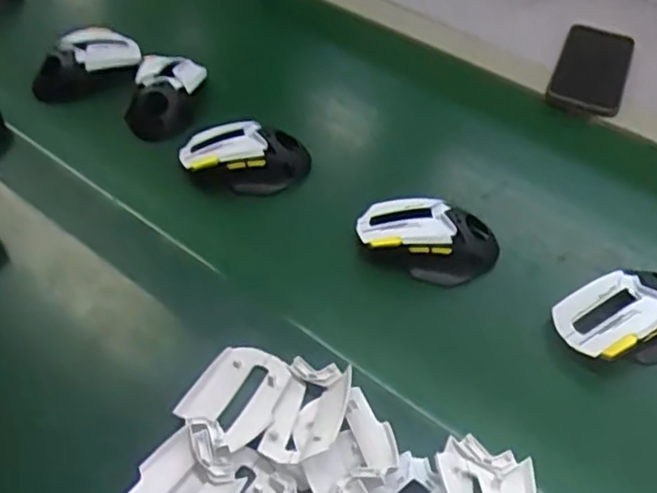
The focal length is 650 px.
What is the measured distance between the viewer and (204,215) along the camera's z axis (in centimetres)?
58.2

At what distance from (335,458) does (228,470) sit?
0.226ft

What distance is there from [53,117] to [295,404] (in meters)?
0.407

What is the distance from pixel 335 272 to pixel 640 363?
0.248 m

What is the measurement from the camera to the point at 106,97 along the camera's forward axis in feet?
2.128

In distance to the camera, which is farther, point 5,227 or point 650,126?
point 650,126

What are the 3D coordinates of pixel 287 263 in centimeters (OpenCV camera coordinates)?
(-3.5, 1.4, 55.6)

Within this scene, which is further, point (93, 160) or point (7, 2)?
point (7, 2)

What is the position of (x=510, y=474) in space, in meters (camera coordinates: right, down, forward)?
(0.118, 0.148, 0.422)

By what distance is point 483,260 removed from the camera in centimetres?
54.5

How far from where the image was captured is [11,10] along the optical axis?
0.759 m

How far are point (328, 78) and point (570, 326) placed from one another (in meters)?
0.417

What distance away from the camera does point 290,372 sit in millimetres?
463

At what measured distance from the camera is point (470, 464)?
0.424 metres

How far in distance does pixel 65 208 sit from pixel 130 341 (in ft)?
0.479

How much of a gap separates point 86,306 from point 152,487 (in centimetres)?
17.8

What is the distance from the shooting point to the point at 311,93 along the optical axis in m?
0.783

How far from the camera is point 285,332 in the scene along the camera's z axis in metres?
0.528

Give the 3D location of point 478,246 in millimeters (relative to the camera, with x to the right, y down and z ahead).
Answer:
(126, 0, 542)

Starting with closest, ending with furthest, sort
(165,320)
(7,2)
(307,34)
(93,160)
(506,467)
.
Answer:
1. (506,467)
2. (165,320)
3. (93,160)
4. (7,2)
5. (307,34)

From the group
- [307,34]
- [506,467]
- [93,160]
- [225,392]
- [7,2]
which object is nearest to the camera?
[506,467]

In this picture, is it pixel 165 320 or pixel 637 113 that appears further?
pixel 637 113

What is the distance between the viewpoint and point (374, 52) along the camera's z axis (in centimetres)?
72.7
